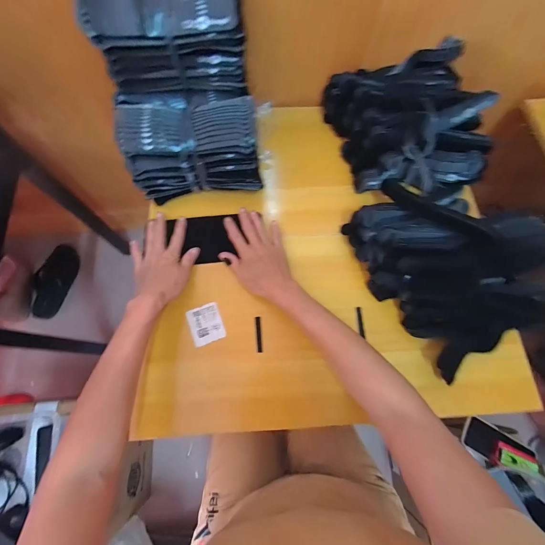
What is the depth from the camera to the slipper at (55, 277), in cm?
95.2
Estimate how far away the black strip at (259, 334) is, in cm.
43.3
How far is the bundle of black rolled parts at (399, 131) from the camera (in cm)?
49.0
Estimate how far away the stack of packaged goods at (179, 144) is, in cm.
45.8
